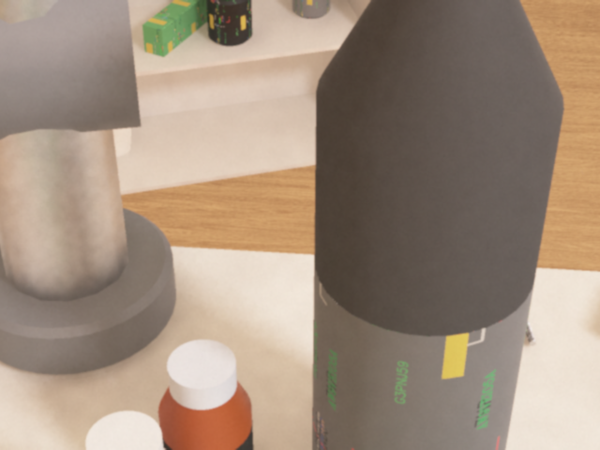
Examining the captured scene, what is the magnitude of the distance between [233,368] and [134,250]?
175 mm

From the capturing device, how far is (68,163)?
55.9cm

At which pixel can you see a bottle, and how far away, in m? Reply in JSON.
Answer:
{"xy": [204, 400], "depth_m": 0.485}

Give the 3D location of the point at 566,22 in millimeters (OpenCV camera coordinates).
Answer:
(553, -419, 2348)

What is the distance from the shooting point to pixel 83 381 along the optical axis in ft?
2.009

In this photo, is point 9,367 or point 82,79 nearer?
point 82,79

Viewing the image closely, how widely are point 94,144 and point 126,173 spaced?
136.7 centimetres

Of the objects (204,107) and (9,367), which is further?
(204,107)

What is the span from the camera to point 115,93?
0.525 metres

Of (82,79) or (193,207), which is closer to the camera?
(82,79)

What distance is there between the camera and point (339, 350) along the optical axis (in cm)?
44.5

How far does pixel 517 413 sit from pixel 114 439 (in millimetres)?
240

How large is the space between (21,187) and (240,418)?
0.167 meters

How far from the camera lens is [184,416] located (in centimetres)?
49.2

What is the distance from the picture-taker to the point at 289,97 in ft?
6.919

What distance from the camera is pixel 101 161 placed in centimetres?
57.4

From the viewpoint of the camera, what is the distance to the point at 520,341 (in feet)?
1.480

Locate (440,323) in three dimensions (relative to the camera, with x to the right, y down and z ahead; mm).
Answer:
(51, 36, 414)
